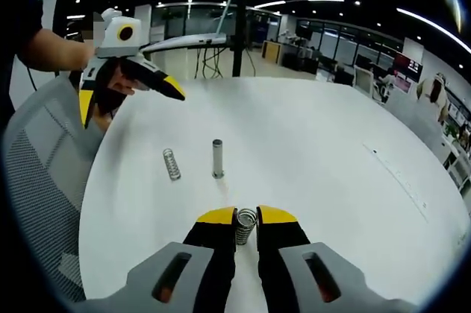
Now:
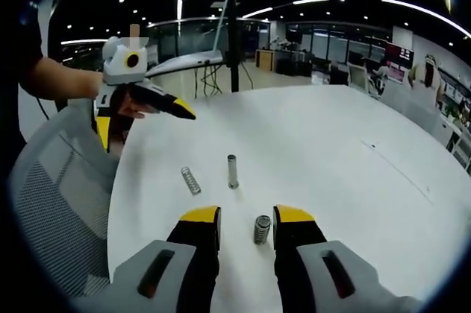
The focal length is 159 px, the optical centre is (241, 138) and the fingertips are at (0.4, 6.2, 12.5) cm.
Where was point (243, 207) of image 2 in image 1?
[226, 200]
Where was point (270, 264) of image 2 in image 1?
[253, 266]
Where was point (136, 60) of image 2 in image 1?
[130, 33]
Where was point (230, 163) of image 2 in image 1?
[215, 149]
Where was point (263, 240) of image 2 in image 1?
[244, 241]
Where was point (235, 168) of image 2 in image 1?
[221, 155]
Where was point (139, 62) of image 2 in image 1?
[133, 35]
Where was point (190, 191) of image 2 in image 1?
[169, 175]
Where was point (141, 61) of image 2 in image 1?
[135, 34]
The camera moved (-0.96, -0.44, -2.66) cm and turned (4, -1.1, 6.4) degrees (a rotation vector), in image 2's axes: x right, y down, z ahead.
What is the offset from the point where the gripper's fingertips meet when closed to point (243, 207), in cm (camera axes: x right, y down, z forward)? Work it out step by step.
Same point in image 1: (226, 200)
Lens distortion: small
Without the rotation = (226, 200) rotated by (-4, 1.1, -6.4) degrees = (236, 214)
Shift in x = 236 - 243 = -7 px, too small to triangulate
Depth ≈ 20.4 cm
Right of the camera ≈ 0.3 cm
Down from the camera ≈ 9.6 cm
Offset = (right, down, depth) - fingertips = (0.3, 9.6, 20.4) - (0.4, 6.2, 12.5) = (-0.1, 3.4, 7.9) cm
Would the fingertips close on that exact spot? no
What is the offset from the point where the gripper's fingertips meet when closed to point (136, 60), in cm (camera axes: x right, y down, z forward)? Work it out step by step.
Same point in image 1: (130, 33)
Lens distortion: too large to triangulate
Depth ≈ 17.3 cm
Right of the camera ≈ -15.2 cm
Down from the camera ≈ -11.3 cm
Offset = (right, down, depth) - fingertips = (-15.2, -11.3, 17.3) - (0.4, 6.2, 12.5) = (-15.6, -17.5, 4.8) cm
Would the fingertips close on that exact spot? no
